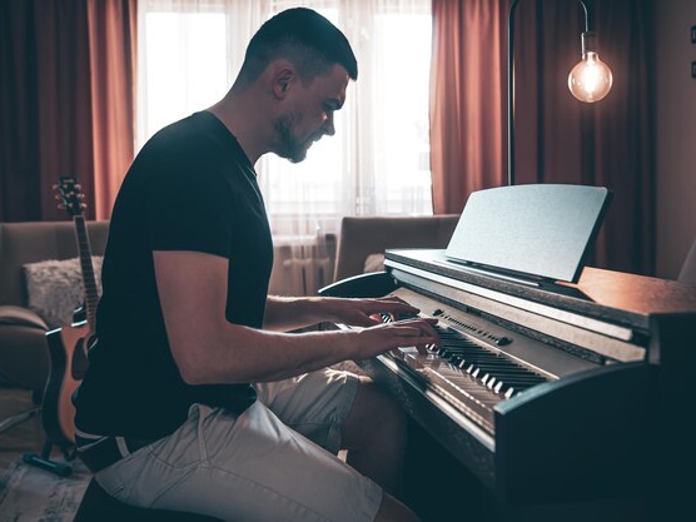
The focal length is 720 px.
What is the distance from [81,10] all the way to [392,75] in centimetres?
185

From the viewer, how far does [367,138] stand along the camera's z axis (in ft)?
14.4

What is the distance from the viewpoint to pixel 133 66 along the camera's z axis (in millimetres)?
4262

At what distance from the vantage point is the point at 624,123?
4.47 meters

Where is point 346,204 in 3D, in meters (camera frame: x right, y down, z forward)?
(-0.01, -0.34, 4.43)

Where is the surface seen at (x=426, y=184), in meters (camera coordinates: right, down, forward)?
(0.49, -0.48, 4.51)

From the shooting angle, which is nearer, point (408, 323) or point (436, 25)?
point (408, 323)

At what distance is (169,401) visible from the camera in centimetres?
123

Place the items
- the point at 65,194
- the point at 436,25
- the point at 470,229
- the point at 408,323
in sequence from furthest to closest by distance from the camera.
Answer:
1. the point at 436,25
2. the point at 65,194
3. the point at 470,229
4. the point at 408,323

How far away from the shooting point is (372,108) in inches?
173

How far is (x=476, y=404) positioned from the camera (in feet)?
3.64

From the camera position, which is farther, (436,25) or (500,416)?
(436,25)

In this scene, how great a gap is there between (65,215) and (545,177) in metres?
2.92

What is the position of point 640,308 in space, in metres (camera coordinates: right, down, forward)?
(0.42, 0.07, 1.02)

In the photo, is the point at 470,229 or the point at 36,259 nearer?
the point at 470,229

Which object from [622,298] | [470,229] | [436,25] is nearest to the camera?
[622,298]

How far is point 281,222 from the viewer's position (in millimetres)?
4427

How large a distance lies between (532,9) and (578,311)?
12.2 ft

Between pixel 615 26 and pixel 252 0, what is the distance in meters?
2.22

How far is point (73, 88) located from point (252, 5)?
1159mm

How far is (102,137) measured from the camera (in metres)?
4.30

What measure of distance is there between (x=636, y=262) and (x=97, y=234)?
3238mm

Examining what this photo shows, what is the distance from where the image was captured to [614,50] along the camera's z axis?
14.6 ft
